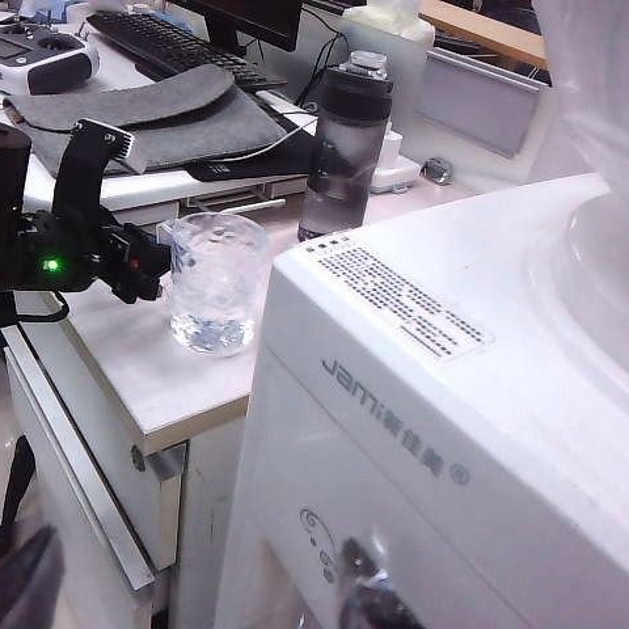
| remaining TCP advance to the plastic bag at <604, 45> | 12.4cm |
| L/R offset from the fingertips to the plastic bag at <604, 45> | right by 10.6cm |
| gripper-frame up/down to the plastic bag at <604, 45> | up by 5.8cm |
